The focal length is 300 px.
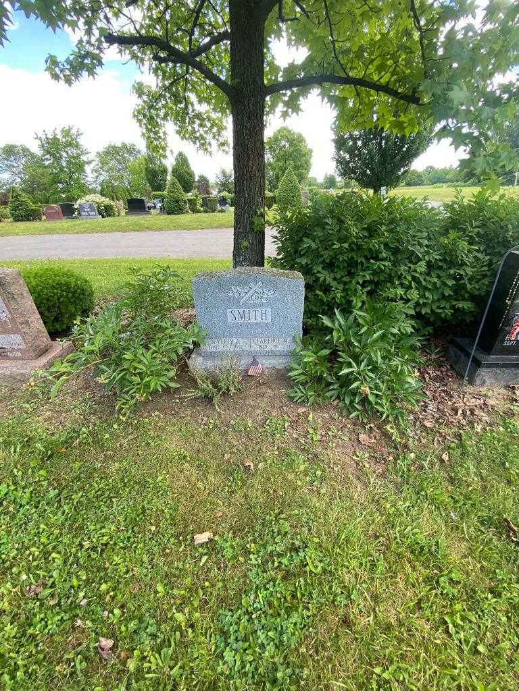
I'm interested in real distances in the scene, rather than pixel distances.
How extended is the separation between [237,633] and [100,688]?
1.95ft

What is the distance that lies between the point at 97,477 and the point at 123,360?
3.43ft

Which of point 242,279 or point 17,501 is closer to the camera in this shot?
point 17,501

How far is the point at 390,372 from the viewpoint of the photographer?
8.91 ft

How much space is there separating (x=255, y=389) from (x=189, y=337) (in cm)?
84

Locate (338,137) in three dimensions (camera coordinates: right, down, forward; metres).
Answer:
(4.09, -10.78, 15.80)

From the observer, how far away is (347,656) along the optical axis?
1373 mm

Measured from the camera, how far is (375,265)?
10.0 feet

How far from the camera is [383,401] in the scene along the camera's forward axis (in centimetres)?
259

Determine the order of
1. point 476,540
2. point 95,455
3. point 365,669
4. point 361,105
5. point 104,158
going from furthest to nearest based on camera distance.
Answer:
point 104,158 > point 361,105 > point 95,455 > point 476,540 > point 365,669

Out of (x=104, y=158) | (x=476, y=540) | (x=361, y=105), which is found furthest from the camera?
(x=104, y=158)

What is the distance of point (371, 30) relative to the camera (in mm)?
3260

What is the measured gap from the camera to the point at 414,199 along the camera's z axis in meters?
3.46

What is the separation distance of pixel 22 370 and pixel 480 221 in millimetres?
5091

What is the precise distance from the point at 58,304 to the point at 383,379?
3.94 metres

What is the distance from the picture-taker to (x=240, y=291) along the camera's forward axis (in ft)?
10.00

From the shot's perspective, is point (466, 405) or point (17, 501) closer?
point (17, 501)

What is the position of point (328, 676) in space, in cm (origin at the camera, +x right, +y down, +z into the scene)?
(30, 144, 132)

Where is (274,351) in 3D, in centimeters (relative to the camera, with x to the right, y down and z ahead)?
(16, 7, 326)

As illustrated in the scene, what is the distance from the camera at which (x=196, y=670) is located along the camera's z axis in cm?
134

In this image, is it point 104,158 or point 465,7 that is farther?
point 104,158

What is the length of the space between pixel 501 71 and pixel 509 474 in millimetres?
3028

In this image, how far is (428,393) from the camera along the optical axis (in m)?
3.06
